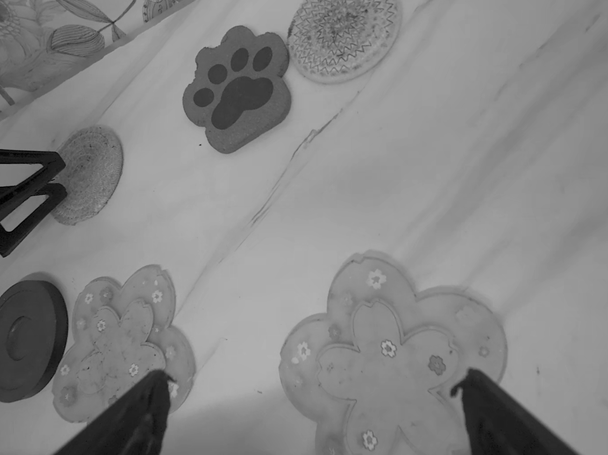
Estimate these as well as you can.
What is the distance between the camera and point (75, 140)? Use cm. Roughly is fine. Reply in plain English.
Depth: 36 cm.

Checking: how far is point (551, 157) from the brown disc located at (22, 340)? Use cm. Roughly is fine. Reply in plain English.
Around 50 cm.

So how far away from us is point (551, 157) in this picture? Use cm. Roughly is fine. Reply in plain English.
I'd say 20 cm.

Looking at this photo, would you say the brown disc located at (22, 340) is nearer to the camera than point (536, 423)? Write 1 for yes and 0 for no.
0

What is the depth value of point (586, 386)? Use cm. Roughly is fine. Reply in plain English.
I'd say 17 cm.

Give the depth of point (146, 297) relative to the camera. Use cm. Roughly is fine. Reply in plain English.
The camera is 28 cm from point (146, 297).

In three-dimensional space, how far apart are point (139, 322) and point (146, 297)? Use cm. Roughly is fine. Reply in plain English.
About 2 cm.

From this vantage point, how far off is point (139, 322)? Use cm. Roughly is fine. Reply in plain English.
The camera is 28 cm from point (139, 322).

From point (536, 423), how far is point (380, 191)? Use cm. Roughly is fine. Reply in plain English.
That's roughly 18 cm.

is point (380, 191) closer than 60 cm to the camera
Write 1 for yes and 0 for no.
1

